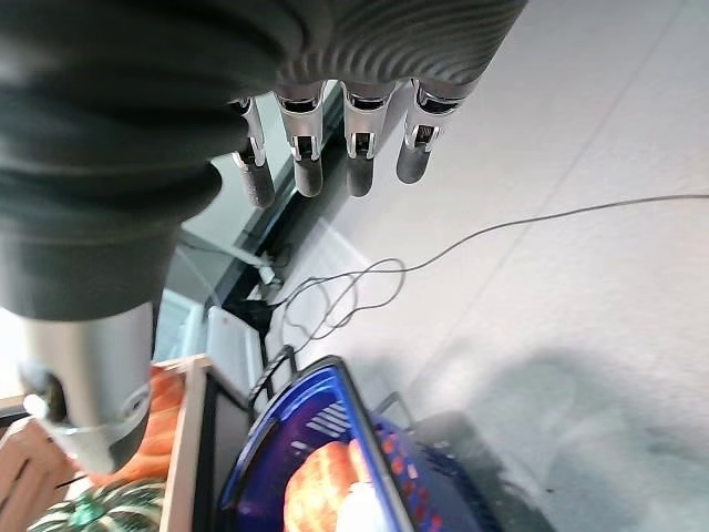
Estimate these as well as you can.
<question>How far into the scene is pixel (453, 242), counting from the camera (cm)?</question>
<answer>101 cm</answer>
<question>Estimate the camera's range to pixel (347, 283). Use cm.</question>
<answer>140 cm</answer>
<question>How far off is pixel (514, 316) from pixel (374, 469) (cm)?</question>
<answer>55 cm</answer>
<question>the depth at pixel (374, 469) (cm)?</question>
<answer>34 cm</answer>
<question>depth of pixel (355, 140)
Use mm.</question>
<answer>155 mm</answer>
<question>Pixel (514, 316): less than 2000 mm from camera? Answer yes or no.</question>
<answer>yes</answer>
